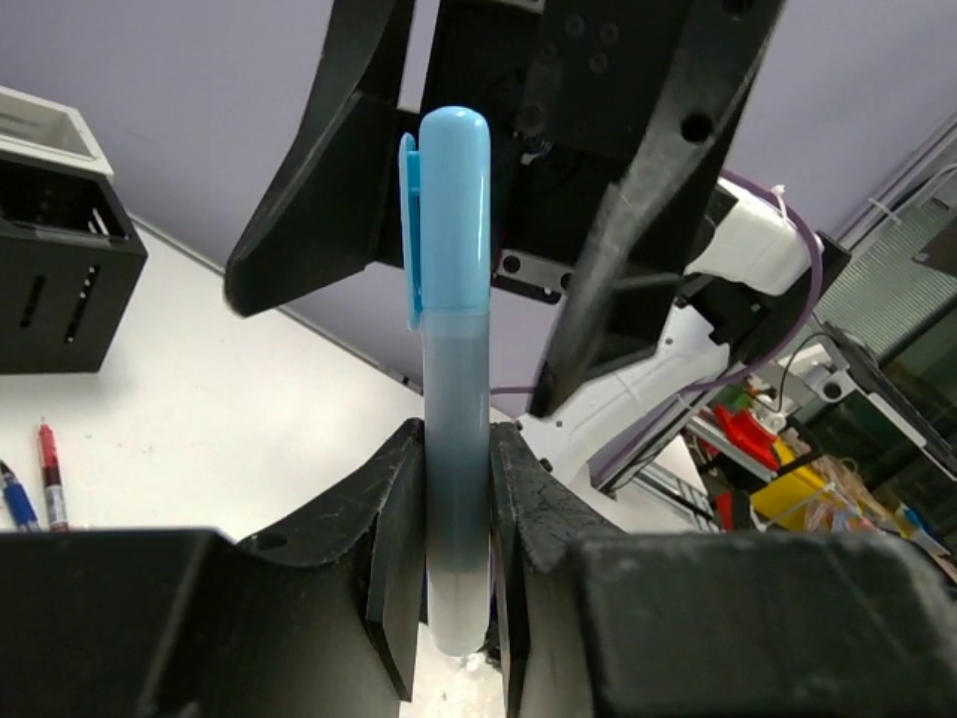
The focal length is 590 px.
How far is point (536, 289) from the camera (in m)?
0.201
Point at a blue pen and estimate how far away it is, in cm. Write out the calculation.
Pixel: (443, 175)
Edges: (444, 108), (444, 651)
Size in the image = 651 − 108 = 543 px
Physical size ≈ 11.0 cm
Distance from the camera = focal length × physical size ÷ size in the image = 590 × 11.0 ÷ 543 = 12.0 cm
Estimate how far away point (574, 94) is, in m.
0.162
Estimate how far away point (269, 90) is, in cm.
65.3
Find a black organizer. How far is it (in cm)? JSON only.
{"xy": [71, 247], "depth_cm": 39.4}
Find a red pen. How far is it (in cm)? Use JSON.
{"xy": [48, 448], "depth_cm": 40.8}
